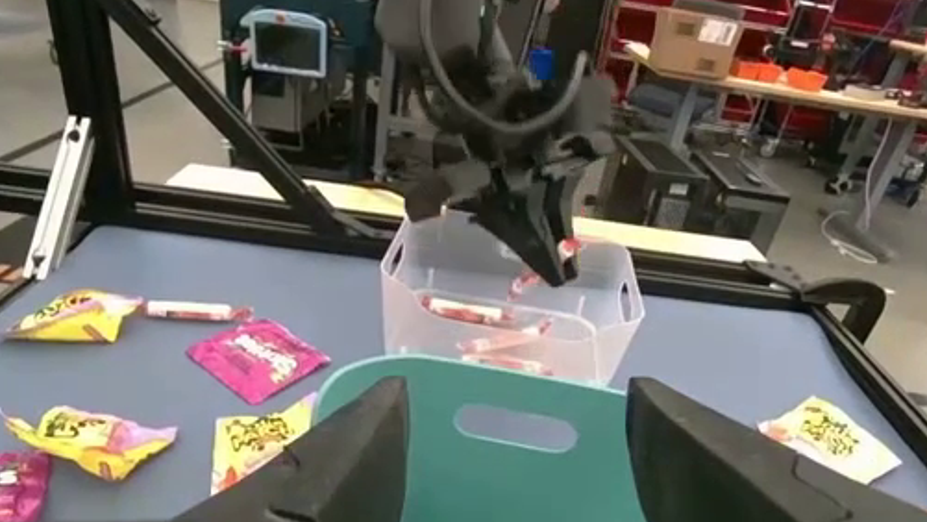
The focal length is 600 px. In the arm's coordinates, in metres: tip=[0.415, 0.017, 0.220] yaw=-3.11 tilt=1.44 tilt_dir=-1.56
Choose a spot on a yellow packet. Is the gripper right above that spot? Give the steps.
Yellow packet: at (89, 439)
Where the gripper would land: below the image
Error right in the image ≈ -0.199 m
Error up in the image ≈ 0.164 m
Image right, in the arm's axes = (cos(yaw), sin(yaw)) = (cos(-3.11), sin(-3.11)) = (-1.000, -0.032)
Image up, in the arm's axes = (-sin(yaw), cos(yaw)) = (0.032, -1.000)
Move = error right · image right + error up · image up = -0.199 · (-1.000, -0.032) + 0.164 · (0.032, -1.000) = (0.204, -0.158) m
Target = tip + move = (0.415, 0.017) + (0.204, -0.158) = (0.619, -0.141) m
Distance to move = √(0.204² + (-0.158)²) = 0.258 m
Lined up (within 0.02 m)? 0.258 ≥ 0.02, so no
